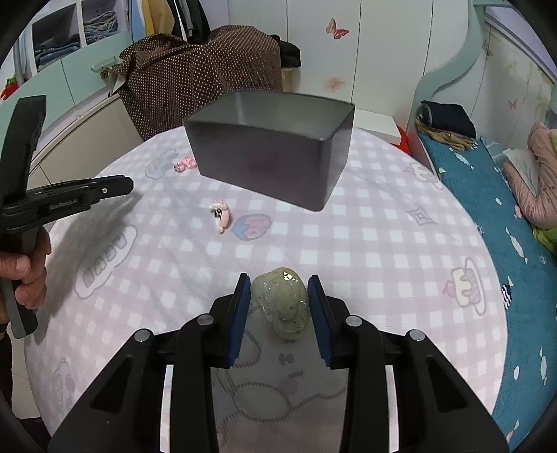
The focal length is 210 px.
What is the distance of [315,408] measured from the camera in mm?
89

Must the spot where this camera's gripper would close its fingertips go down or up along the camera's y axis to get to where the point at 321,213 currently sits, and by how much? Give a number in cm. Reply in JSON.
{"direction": "up", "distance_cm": 4.8}

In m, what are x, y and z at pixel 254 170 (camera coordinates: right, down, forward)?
(-0.020, -0.048, 0.178)

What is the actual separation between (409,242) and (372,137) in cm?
17.3

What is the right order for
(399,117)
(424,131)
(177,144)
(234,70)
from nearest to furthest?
(177,144) → (234,70) → (424,131) → (399,117)

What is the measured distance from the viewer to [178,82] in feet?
1.696

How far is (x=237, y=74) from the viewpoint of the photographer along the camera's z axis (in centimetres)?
58.0

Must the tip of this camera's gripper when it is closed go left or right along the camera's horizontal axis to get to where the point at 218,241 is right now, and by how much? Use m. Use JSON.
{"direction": "left", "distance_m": 0.049}

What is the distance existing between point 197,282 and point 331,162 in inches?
5.21

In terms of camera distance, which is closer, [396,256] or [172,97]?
[396,256]

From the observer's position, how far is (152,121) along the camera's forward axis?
2.311ft

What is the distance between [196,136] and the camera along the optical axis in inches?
7.07

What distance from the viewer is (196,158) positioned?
0.678ft

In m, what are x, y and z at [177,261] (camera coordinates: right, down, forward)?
(-0.080, 0.028, 0.156)

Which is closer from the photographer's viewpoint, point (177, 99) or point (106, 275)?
point (106, 275)

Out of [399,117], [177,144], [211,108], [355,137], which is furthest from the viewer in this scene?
[399,117]

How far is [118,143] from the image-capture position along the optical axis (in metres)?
0.650

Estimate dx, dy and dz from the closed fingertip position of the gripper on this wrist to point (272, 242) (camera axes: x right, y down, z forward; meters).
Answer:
(-0.006, -0.025, 0.035)

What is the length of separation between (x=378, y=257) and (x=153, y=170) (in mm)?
276

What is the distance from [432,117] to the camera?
0.737 m

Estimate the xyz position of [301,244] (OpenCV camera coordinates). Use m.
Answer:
(0.018, 0.013, 0.161)

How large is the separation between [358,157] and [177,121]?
27.22 inches

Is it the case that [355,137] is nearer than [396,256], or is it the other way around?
[396,256]

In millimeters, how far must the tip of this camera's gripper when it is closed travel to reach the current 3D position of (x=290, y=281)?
11

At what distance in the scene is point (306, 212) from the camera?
18.1 cm

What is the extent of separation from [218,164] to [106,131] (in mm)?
779

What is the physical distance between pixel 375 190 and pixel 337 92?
3.887ft
